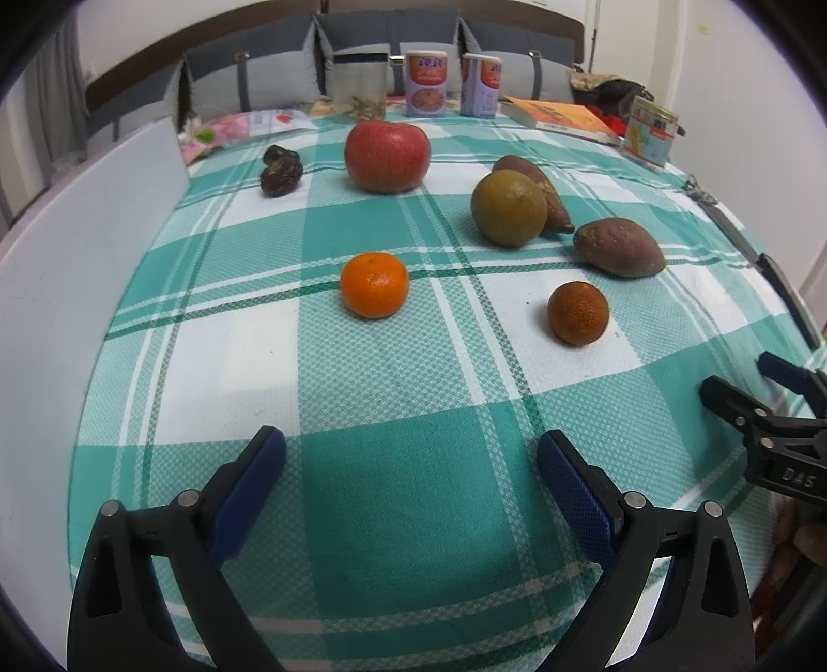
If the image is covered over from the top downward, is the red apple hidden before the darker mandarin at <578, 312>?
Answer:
yes
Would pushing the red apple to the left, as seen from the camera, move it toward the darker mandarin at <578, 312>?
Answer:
no
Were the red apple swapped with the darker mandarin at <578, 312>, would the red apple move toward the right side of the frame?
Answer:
yes
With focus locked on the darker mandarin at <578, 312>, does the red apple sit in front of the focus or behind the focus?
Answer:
behind the focus
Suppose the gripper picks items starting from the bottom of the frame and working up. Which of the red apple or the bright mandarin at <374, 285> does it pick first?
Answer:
the bright mandarin
